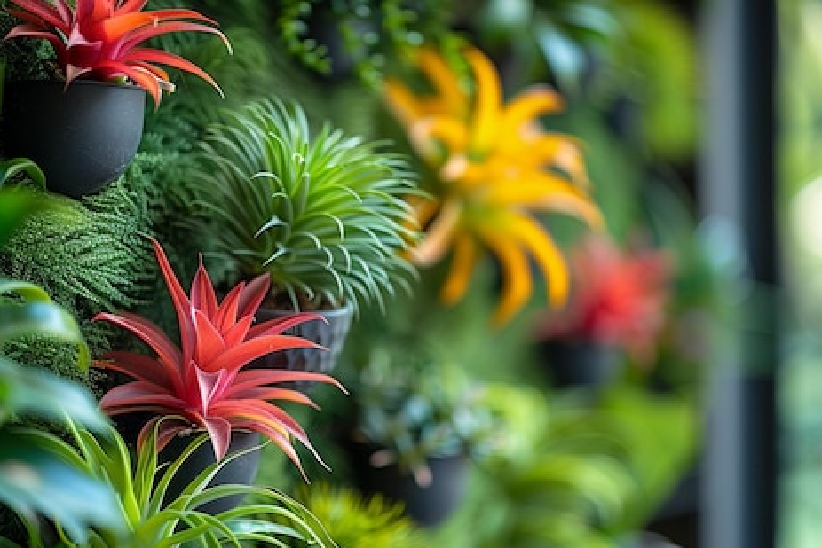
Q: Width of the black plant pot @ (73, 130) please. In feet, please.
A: 0.4 feet
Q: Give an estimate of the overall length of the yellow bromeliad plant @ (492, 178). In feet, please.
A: 1.0 feet
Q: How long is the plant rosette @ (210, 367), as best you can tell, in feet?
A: 0.7 feet
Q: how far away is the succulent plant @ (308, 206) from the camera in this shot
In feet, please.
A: 4.2 feet
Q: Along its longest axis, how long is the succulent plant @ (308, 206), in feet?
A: 0.7 feet
